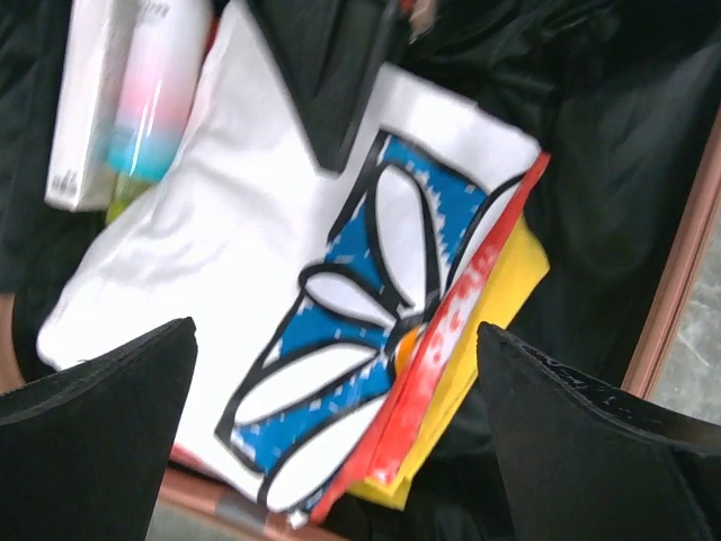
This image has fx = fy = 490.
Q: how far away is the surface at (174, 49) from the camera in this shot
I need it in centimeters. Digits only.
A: 30.8
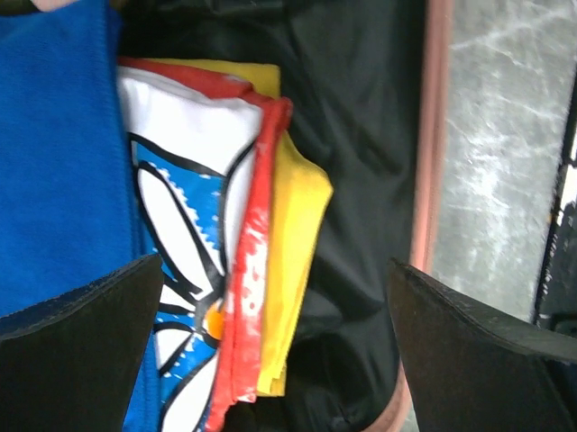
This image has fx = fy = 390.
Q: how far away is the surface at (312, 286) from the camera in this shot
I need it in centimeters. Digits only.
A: 32.4
